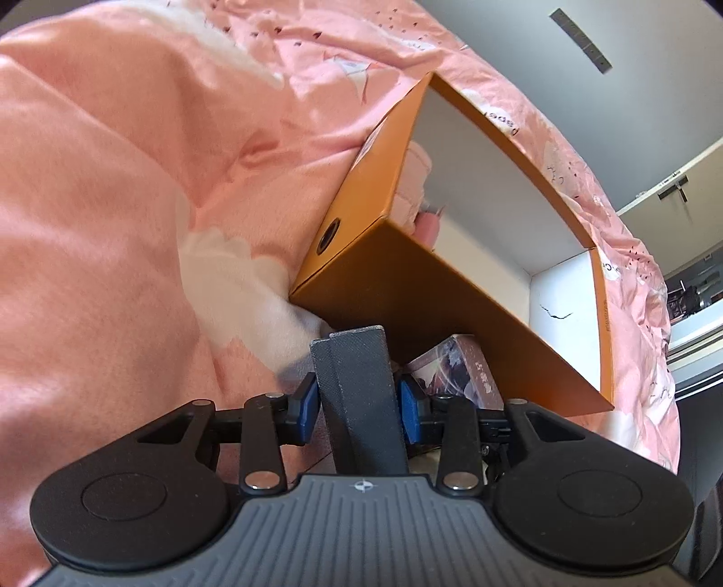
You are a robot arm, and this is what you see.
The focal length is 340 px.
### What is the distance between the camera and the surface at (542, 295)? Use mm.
377mm.

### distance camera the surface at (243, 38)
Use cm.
27.7cm.

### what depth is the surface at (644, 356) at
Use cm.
40.9cm.

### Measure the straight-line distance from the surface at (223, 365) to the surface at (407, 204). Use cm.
14.1cm.

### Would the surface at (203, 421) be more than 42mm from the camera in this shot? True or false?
True.

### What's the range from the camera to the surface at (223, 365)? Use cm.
14.7cm.

